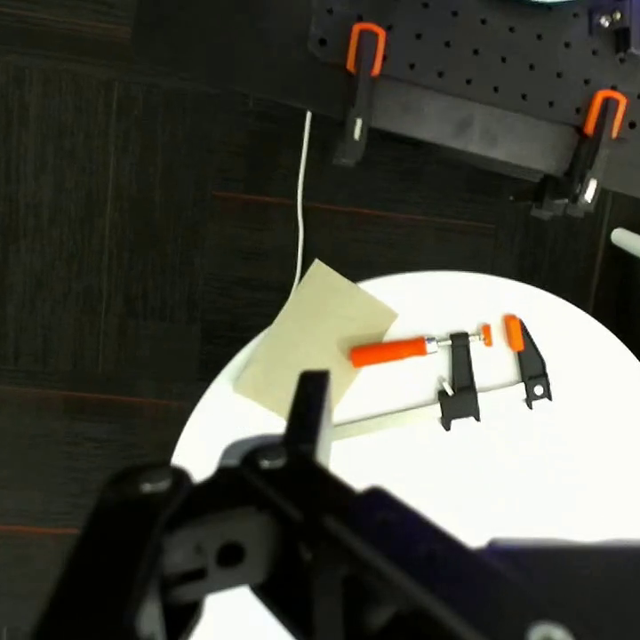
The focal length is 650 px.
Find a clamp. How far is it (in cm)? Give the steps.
Pixel: (532, 367)
Edge pixels: (515, 315), (540, 399)
Size in pixels = sqrt((540 - 515)^2 + (399 - 315)^2) = 88 px
Real size ≈ 9.6 cm
Depth = focal length * real size / size in pixels = 650 * 9.6 / 88 = 70.9 cm
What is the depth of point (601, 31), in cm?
57.2
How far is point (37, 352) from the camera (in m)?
1.38
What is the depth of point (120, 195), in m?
1.33
